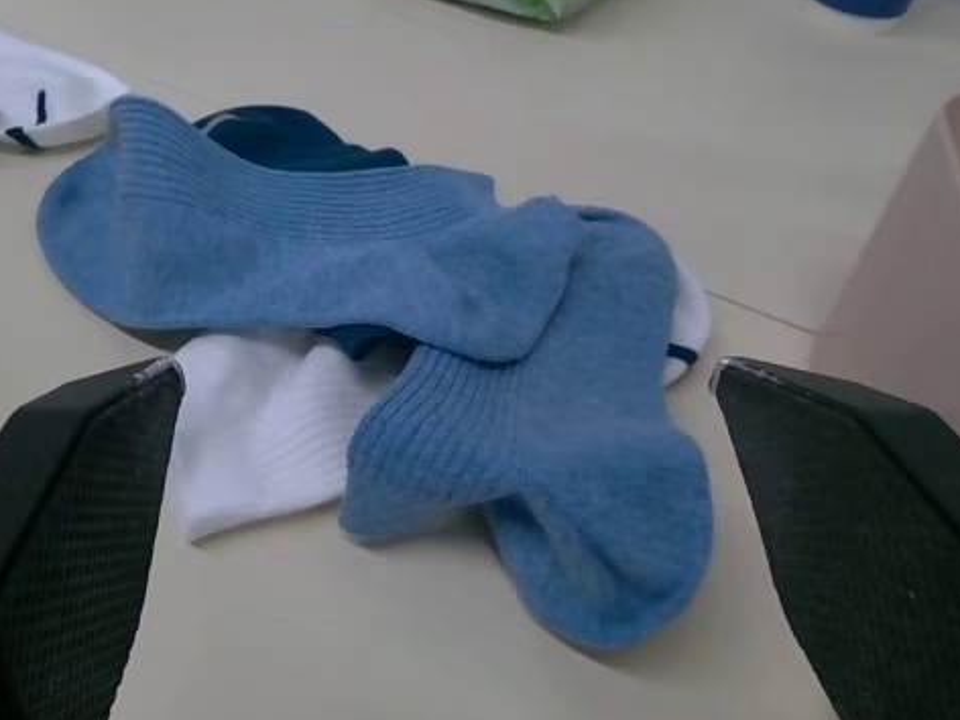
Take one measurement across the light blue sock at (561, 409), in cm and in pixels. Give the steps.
Actual span ≈ 8.1 cm
Opposite edges: (440, 350), (707, 481)
Span in the image = √((707 - 440)² + (481 - 350)²) = 297 px
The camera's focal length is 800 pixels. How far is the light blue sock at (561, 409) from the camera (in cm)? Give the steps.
Depth = focal length × actual span / span in the image = 800 × 8.1 / 297 = 21.8 cm
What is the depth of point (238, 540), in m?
0.223
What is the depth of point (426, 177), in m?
0.304
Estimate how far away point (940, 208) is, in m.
0.204
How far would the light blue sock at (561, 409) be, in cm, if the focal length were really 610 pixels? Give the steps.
Depth = focal length × actual span / span in the image = 610 × 8.1 / 297 = 16.6 cm
